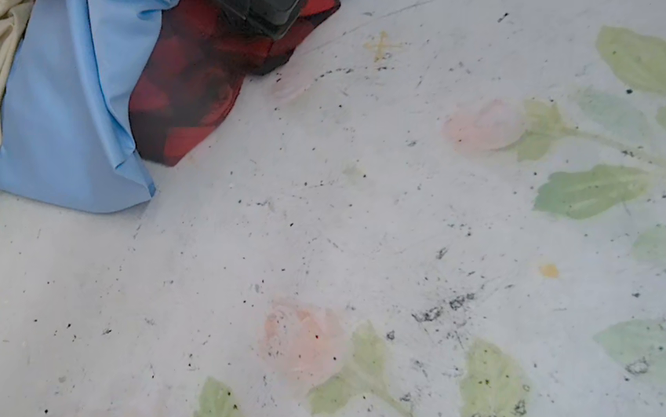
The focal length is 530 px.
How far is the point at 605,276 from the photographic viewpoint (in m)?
0.29

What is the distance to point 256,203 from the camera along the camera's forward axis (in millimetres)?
344

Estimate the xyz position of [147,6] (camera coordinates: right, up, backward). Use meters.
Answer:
(-0.115, 0.117, -0.310)

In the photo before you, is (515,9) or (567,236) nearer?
(567,236)

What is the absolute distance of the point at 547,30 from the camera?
1.204 feet

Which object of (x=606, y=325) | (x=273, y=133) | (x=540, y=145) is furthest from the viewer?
(x=273, y=133)

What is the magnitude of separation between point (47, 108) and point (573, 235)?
33.3 cm

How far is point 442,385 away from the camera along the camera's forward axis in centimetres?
27.9

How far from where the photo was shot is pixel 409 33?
1.268 feet

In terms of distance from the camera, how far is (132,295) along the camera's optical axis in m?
0.33

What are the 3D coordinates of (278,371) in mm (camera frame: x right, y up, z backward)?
(-32, -84, -292)

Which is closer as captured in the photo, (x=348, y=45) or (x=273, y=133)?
(x=273, y=133)

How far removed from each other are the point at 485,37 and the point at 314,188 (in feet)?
0.47

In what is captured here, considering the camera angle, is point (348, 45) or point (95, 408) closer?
point (95, 408)

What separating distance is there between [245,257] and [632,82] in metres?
0.23

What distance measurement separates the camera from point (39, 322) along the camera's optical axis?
0.33m

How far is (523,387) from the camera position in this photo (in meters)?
0.27

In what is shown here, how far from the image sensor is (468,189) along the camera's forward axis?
0.33m

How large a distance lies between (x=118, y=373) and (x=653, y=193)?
30.3 cm

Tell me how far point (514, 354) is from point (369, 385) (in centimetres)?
7.0

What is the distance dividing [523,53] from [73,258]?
0.32 m

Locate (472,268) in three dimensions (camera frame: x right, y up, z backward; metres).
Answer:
(0.069, -0.030, -0.304)

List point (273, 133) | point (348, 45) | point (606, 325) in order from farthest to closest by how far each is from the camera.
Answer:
point (348, 45)
point (273, 133)
point (606, 325)
